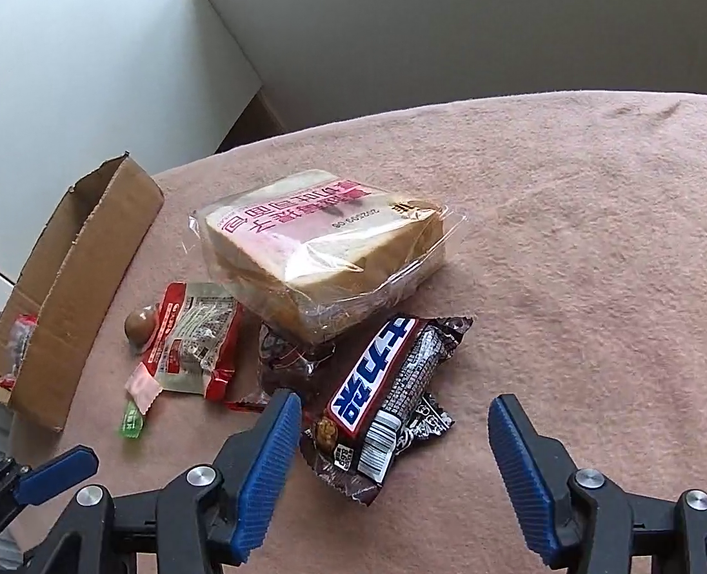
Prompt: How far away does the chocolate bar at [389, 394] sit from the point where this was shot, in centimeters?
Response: 14.3 cm.

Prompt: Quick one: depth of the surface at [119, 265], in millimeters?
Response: 323 mm.

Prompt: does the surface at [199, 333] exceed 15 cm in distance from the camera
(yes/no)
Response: Yes.

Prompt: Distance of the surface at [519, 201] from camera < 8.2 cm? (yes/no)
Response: No.

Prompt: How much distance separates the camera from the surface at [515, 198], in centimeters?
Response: 19.4 cm.

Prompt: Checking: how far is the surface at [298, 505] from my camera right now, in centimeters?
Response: 15.6 cm.

